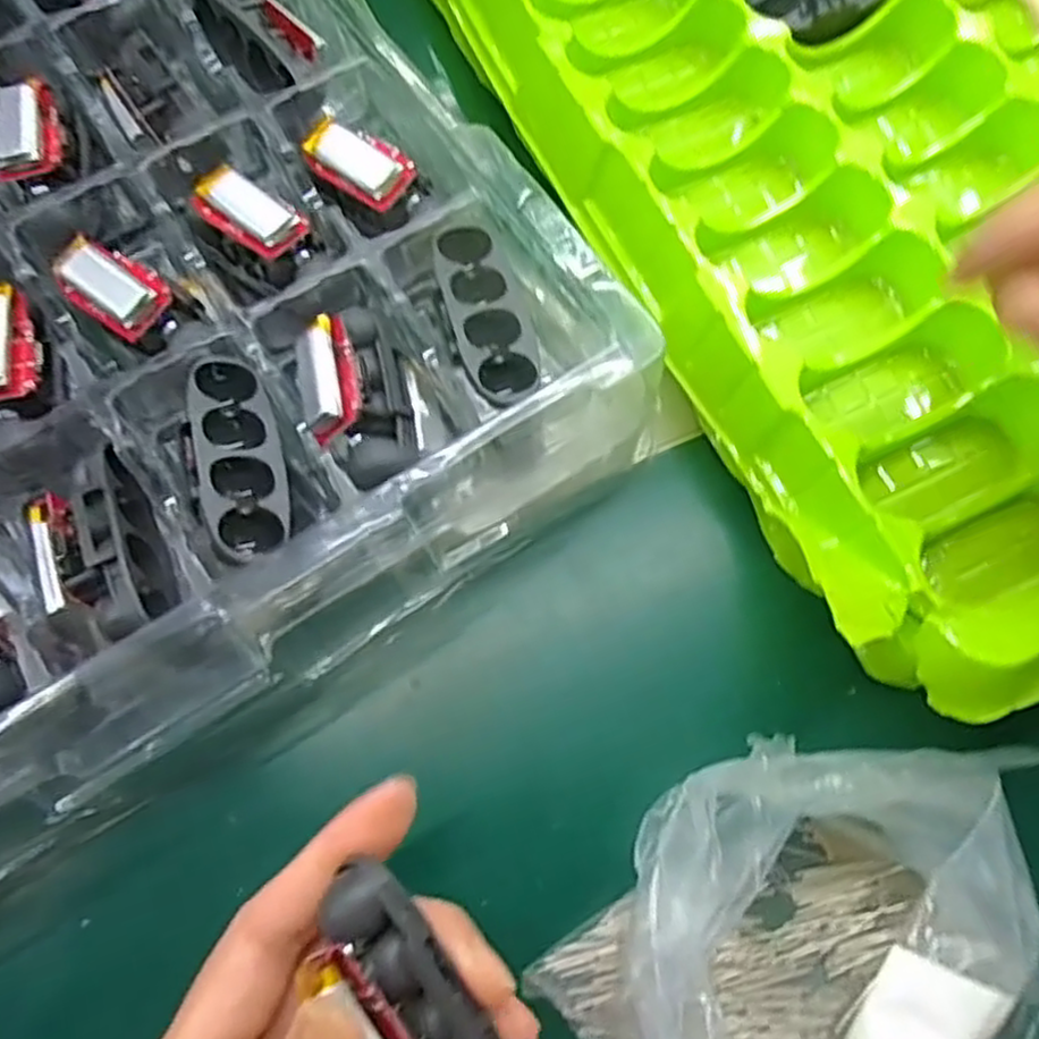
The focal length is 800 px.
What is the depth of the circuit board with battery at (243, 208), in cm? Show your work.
Opposite edges: (197, 181), (298, 246)
Physical size: about 3.8 cm
Size in the image = sqrt((298 - 197)^2 + (246 - 181)^2) = 120 px
Depth = focal length * physical size / size in the image = 800 * 3.8 / 120 = 25.3 cm
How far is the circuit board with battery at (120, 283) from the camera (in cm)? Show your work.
Opposite edges: (62, 251), (159, 322)
Physical size: about 3.6 cm
Size in the image = sqrt((159 - 62)^2 + (322 - 251)^2) = 120 px
Depth = focal length * physical size / size in the image = 800 * 3.6 / 120 = 24.0 cm
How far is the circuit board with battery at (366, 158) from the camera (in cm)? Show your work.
Opposite edges: (309, 132), (406, 193)
Physical size: about 3.7 cm
Size in the image = sqrt((406 - 309)^2 + (193 - 132)^2) = 115 px
Depth = focal length * physical size / size in the image = 800 * 3.7 / 115 = 25.7 cm
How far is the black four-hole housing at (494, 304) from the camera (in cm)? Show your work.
Opposite edges: (464, 224), (514, 403)
Physical size: about 5.7 cm
Size in the image = sqrt((514 - 464)^2 + (403 - 224)^2) = 186 px
Depth = focal length * physical size / size in the image = 800 * 5.7 / 186 = 24.5 cm
